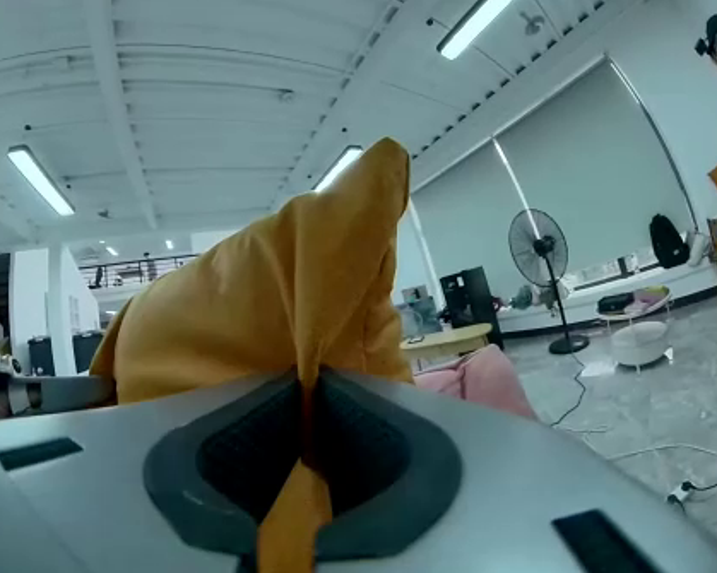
[request] Need depth of point x=445, y=175 from the camera. In meters, please.
[reply] 3.75
[request] In terms of depth, which comes first from the camera: point x=226, y=98 or point x=515, y=305?
[reply] point x=226, y=98
[request] Is point x=146, y=161 or point x=262, y=159 the nearer one?
[reply] point x=146, y=161
[request] Between point x=146, y=161 and point x=233, y=185, how far is it in meters?
[reply] 1.23
